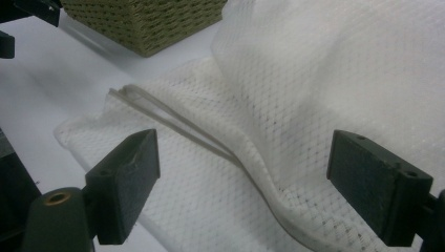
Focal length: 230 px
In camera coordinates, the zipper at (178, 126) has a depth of 0.245 m.
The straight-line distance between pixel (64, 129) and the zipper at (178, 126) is 0.126 m.
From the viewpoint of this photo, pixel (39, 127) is 0.257 m away.
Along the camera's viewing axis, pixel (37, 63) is 0.344 m out.
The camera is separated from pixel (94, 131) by 0.244 m.
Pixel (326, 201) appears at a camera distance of 0.177 m.
